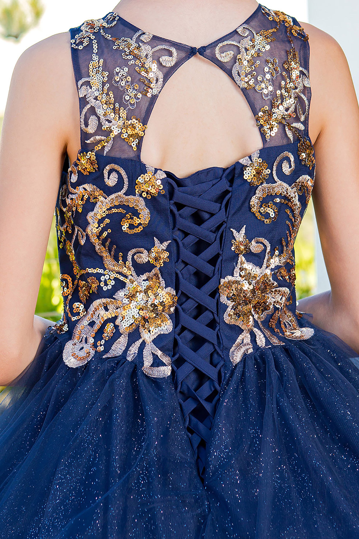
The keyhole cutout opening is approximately 4.9 inches in width.
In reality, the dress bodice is 10.4 inches wide.
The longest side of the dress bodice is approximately 18.2 inches.
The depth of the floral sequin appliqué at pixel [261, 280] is 32.7 inches.
